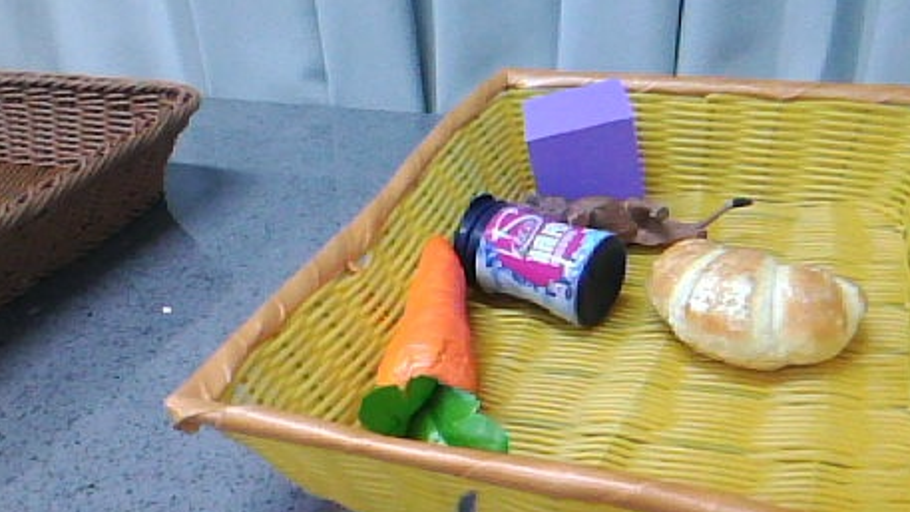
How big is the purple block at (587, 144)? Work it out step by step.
Actual size ≈ 5.7 cm
Edges: (531, 154), (635, 136)
Size in pixels = √((635 − 531)² + (154 − 136)²) = 106 px
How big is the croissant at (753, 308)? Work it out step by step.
Actual size ≈ 9.2 cm
Edges: (650, 280), (852, 336)
Size in pixels = √((852 − 650)² + (336 − 280)²) = 210 px
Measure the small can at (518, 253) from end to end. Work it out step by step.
Actual size ≈ 8.8 cm
Edges: (456, 232), (620, 287)
Size in pixels = √((620 − 456)² + (287 − 232)²) = 173 px
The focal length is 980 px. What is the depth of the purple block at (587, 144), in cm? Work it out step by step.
Depth = focal length × actual size ÷ size in pixels = 980 × 5.7 ÷ 106 = 52.7 cm
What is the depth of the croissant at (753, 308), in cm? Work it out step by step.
Depth = focal length × actual size ÷ size in pixels = 980 × 9.2 ÷ 210 = 42.9 cm
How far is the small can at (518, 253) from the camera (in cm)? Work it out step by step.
Depth = focal length × actual size ÷ size in pixels = 980 × 8.8 ÷ 173 = 49.8 cm
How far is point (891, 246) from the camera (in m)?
0.539
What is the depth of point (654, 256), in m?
0.538
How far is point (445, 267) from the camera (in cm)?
47.0
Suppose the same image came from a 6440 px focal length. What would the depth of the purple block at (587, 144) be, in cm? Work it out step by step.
Depth = focal length × actual size ÷ size in pixels = 6440 × 5.7 ÷ 106 = 346.3 cm
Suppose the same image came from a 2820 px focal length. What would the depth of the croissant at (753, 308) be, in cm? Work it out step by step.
Depth = focal length × actual size ÷ size in pixels = 2820 × 9.2 ÷ 210 = 123.5 cm
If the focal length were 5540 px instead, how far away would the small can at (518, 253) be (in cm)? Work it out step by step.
Depth = focal length × actual size ÷ size in pixels = 5540 × 8.8 ÷ 173 = 281.8 cm
